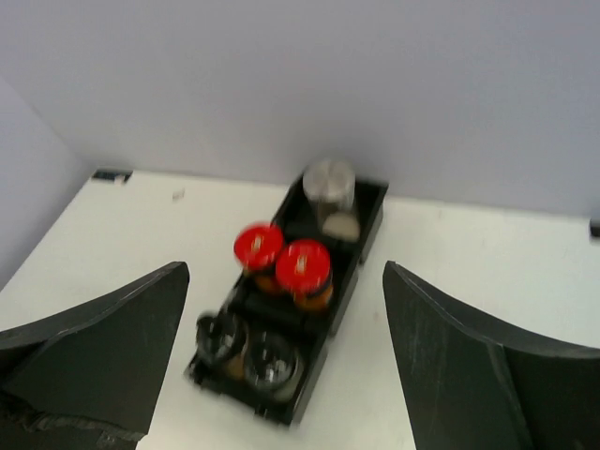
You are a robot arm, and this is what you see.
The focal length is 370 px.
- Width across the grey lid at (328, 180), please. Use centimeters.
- ~6.9 centimeters.
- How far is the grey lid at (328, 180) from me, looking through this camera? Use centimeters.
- ~49.3 centimeters.
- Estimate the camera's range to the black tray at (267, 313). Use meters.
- ~0.478 meters.
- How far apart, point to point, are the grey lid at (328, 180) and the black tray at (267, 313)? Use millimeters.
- ~193 millimeters.
